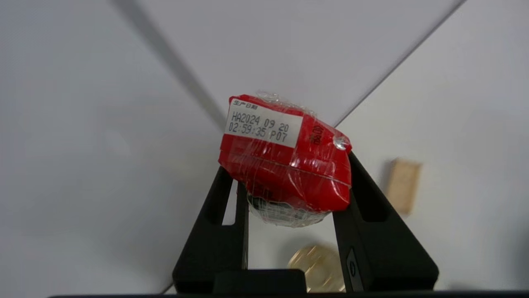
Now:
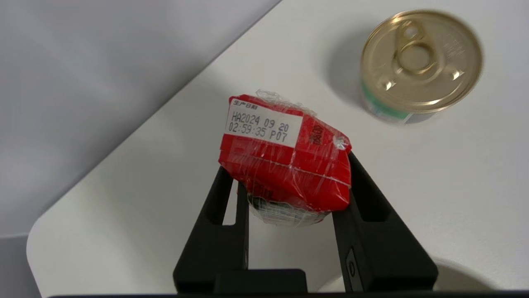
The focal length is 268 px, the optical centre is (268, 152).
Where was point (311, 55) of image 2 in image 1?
[270, 247]
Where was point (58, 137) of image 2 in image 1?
out of view
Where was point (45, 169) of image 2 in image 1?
out of view
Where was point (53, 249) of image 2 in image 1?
out of view
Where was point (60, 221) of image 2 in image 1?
out of view
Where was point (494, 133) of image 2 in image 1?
out of view
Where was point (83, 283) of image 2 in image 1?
out of view
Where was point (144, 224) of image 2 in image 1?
out of view
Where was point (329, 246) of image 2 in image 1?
out of view
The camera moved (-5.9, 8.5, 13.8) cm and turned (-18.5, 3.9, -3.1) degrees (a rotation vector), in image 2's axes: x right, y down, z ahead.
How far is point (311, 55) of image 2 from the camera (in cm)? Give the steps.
In image 1: (270, 247)
Lens distortion: small
Without the rotation = (270, 247) rotated by (18.5, -3.9, 3.1) degrees = (249, 156)
Shift in y = 156 − 55 = 101 px
Pixels from centre = 156 − 152 = 4 px
Depth = (focal length × move down − pixels from centre × move ahead) ÷ shift = (268 × 8.5 − 4 × 13.8) ÷ 101 = (2278 − 55.2) ÷ 101 = 2222.8 ÷ 101 = 22.0 cm
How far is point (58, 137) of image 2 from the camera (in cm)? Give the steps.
In image 1: out of view, so can't triangulate
Estimated depth ≈ 20.1 cm
